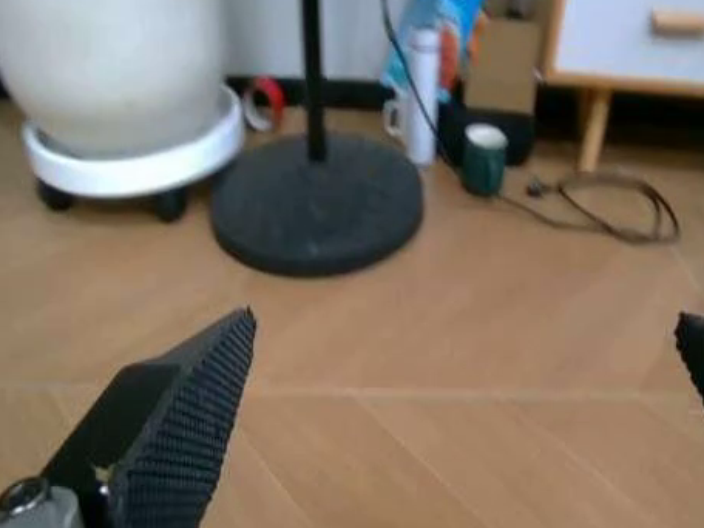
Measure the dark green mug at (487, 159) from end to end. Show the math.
Physical size ≈ 8.6 cm
Edges: (464, 157), (505, 161)
Size in pixels = √((505 − 464)² + (161 − 157)²) = 41 px
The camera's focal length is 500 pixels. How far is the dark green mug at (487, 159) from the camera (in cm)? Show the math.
Distance from the camera = focal length × physical size / size in pixels = 500 × 8.6 / 41 = 104.9 cm
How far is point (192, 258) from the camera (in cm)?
88.5
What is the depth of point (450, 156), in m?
1.15
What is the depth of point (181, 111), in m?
0.90
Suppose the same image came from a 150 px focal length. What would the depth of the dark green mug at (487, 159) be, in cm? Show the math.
Distance from the camera = focal length × physical size / size in pixels = 150 × 8.6 / 41 = 31.5 cm
